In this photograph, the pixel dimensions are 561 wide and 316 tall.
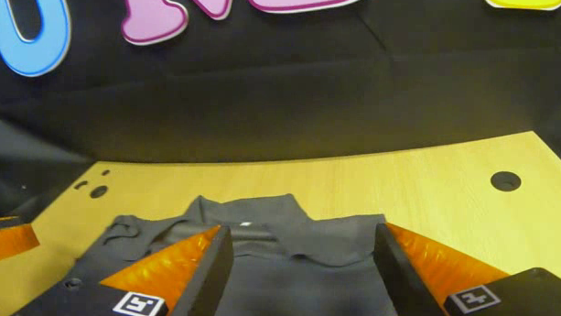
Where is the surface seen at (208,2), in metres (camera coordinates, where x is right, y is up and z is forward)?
(-0.099, 0.226, 0.327)

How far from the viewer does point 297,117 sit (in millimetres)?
491

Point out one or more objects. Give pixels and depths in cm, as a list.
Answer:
- table [437,199]: 42.2 cm

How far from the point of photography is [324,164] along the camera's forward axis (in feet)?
1.89

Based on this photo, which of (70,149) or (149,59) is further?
(70,149)

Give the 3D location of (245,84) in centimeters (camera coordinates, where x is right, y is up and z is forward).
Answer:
(-5.5, 12.7, 44.1)

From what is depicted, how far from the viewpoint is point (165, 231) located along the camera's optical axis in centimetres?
48.7

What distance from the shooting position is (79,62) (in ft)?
1.40

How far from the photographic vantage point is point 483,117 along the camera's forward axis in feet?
1.46

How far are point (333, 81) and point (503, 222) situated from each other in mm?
359

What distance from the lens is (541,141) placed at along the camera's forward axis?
16.77 inches

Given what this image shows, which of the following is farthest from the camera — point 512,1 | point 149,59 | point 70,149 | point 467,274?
point 70,149

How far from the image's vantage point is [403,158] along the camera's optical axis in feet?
1.73

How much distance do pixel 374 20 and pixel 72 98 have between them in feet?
1.99

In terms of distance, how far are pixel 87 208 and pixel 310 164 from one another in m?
0.55

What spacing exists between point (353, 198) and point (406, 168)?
0.12 m

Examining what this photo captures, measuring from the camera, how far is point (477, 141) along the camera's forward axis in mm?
498

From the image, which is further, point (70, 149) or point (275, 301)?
point (70, 149)
